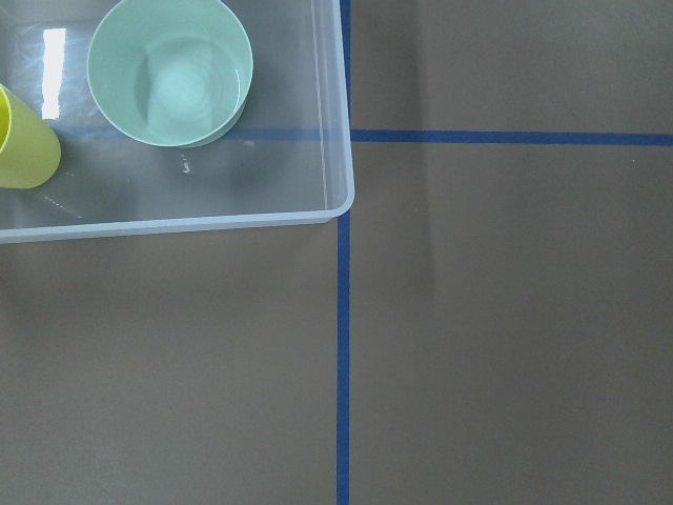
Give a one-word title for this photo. Tabletop
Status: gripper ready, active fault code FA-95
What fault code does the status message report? FA-95
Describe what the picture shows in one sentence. A clear plastic bin holding a pale green round container and a yellow cup sits on a grey-brown surface marked with crossing blue lines.
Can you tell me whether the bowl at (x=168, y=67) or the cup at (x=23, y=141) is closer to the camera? The cup
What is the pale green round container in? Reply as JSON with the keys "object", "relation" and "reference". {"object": "pale green round container", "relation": "in", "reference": "clear plastic bin"}
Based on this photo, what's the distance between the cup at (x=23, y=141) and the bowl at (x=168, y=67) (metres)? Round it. 0.12 m
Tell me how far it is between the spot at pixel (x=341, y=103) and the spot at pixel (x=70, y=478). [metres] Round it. 0.35 m
